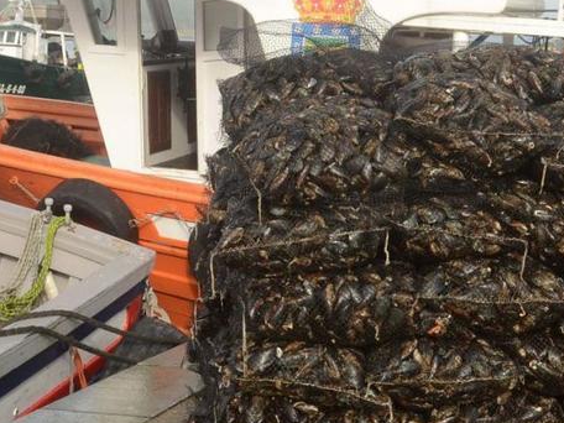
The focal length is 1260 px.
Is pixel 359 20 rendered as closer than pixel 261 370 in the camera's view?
No

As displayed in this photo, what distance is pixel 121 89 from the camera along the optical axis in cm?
1116

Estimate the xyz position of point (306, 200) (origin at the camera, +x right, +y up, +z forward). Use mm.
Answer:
(58, 26, 3107)

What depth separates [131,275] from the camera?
711 centimetres

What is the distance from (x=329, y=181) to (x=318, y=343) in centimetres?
40

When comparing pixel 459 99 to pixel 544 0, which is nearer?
pixel 459 99

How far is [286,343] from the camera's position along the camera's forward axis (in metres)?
3.12

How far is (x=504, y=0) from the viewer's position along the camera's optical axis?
10.5 m

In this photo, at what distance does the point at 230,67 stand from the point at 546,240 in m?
7.96

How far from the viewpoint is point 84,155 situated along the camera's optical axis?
13.1 meters

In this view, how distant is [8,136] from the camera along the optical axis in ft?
41.5

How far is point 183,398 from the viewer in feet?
17.8

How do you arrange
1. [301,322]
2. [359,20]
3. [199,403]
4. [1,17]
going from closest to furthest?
1. [301,322]
2. [199,403]
3. [359,20]
4. [1,17]

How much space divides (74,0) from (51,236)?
3.93m

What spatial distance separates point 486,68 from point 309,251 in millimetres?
877

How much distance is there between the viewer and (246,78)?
3.99 meters

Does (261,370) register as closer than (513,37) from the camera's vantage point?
Yes

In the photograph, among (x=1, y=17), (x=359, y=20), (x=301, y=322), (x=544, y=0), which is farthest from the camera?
(x=1, y=17)

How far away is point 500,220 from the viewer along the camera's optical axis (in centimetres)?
313

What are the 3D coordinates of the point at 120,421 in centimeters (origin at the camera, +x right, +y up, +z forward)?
(-65, -85, 506)

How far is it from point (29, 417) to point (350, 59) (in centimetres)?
219

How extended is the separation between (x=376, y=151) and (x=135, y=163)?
26.9ft

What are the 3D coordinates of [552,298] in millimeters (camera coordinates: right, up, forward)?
(655, -212, 3098)
